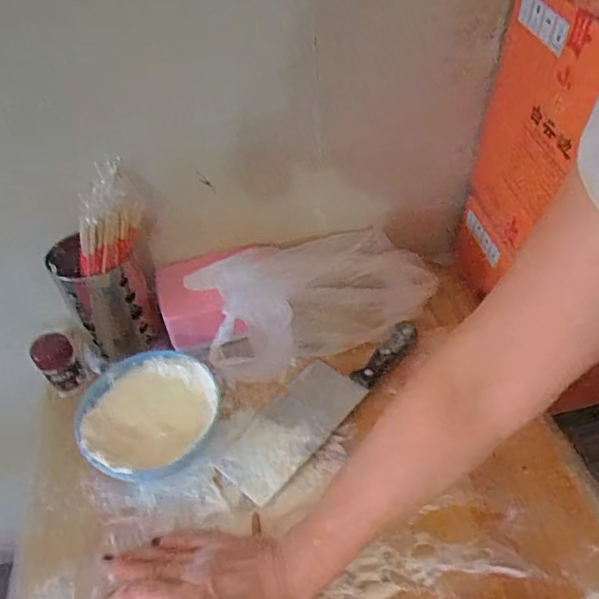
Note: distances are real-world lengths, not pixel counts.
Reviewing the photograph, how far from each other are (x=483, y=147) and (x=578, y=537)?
455mm

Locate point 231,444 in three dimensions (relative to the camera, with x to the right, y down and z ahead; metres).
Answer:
(-0.076, 0.163, 0.552)

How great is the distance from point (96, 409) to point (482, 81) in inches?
24.15

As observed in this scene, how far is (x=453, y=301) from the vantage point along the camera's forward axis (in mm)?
715

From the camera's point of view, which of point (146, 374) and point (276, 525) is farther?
point (146, 374)

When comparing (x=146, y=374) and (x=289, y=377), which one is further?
(x=289, y=377)

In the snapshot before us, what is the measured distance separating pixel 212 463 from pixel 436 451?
0.276m

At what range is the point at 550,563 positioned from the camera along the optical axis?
452mm

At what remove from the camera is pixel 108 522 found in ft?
1.651

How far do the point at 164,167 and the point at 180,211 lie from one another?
0.320 ft

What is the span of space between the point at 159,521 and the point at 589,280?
448 mm

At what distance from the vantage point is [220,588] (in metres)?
0.410

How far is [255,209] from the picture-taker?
70.7 cm

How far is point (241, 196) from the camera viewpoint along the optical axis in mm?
676

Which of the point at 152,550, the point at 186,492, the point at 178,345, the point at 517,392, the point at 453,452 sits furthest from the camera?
the point at 178,345

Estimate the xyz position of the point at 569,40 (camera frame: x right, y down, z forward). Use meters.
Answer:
(0.248, -0.238, 0.452)

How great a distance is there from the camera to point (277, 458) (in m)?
0.534

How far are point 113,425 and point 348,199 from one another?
0.430m

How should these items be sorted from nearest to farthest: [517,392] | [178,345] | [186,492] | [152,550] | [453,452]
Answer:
[517,392] → [453,452] → [152,550] → [186,492] → [178,345]

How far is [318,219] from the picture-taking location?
0.735m

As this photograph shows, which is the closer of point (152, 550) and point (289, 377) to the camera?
point (152, 550)

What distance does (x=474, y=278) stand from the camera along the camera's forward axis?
70.8 cm

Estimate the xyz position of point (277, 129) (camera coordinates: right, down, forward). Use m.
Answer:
(-0.024, -0.193, 0.558)
